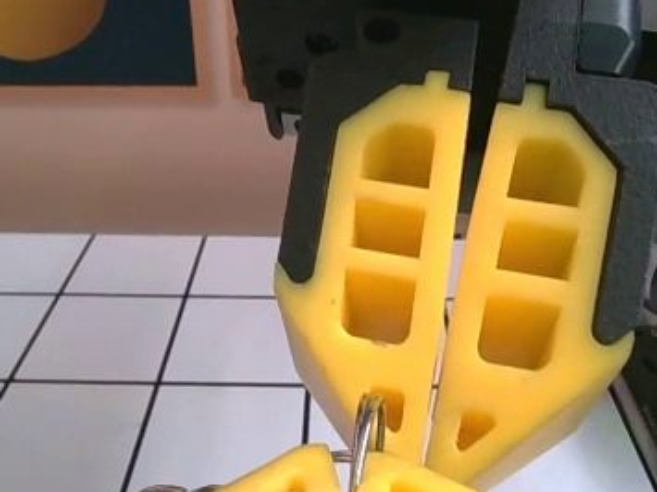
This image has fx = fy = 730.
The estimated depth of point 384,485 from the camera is 0.08 metres.
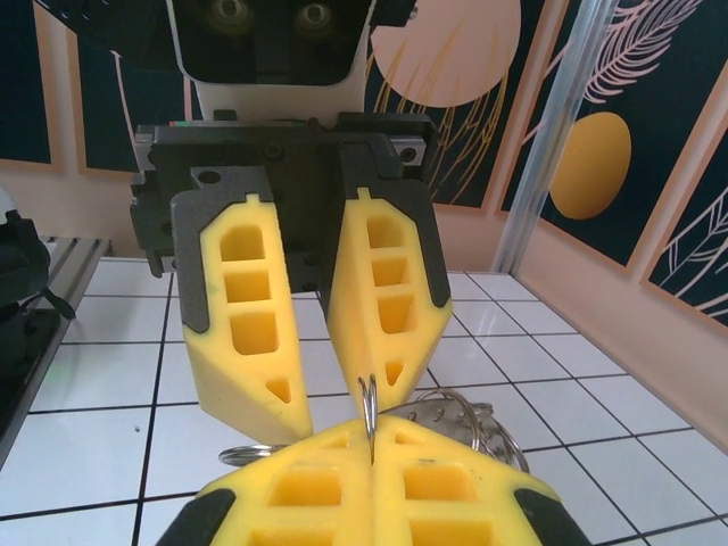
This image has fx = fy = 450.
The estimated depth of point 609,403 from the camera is 0.55 metres.
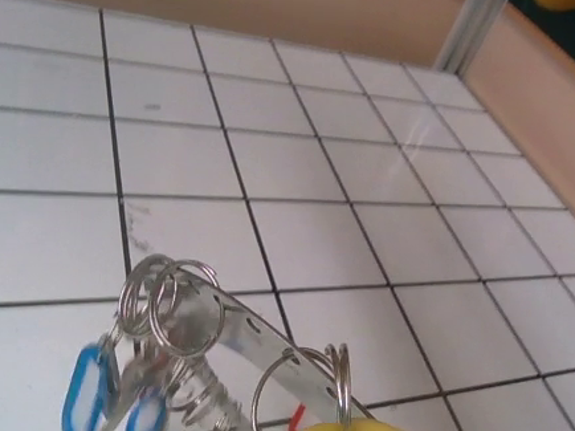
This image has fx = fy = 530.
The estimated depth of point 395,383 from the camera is 0.35 metres.
